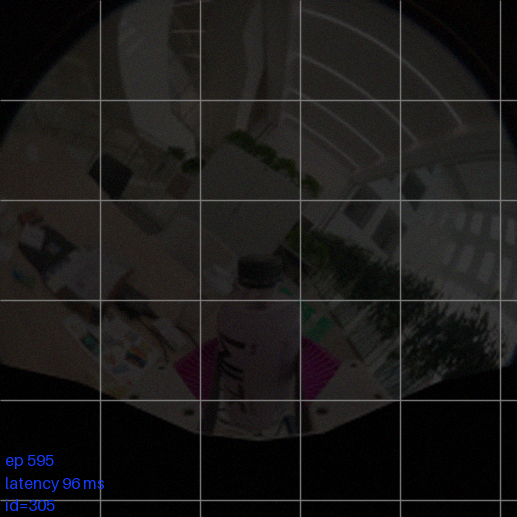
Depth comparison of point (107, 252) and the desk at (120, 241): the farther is the desk at (120, 241).
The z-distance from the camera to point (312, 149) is 204 inches.
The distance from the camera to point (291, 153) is 204 inches.
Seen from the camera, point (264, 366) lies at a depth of 4 inches.
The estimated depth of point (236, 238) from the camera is 103 inches.
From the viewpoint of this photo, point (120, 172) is 49 inches away.
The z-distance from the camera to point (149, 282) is 24 inches.
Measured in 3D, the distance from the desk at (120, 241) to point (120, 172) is 41 inches.
